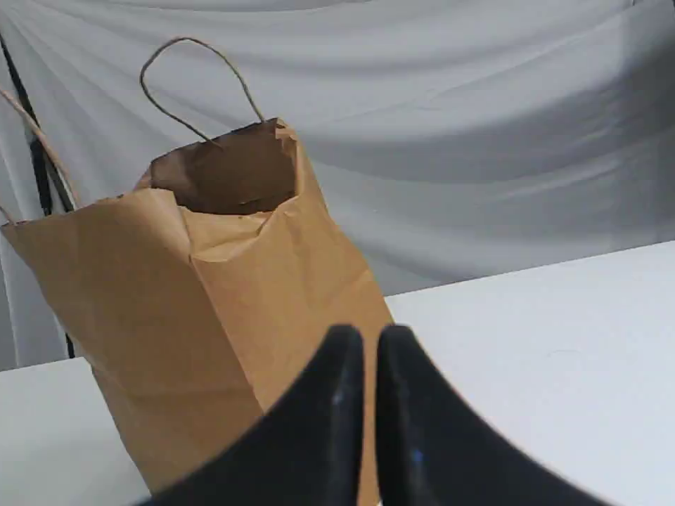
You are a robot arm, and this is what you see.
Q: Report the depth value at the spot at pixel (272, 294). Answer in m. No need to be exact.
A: Estimated at 0.41 metres.
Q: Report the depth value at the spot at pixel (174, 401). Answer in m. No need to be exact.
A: Estimated at 0.45 metres.
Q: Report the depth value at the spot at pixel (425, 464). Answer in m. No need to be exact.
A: Estimated at 0.07 metres.
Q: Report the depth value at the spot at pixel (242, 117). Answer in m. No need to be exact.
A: Estimated at 1.52 metres.
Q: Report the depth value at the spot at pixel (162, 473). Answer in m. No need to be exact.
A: Estimated at 0.51 metres.
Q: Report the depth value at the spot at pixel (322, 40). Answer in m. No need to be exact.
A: Estimated at 1.37 metres.
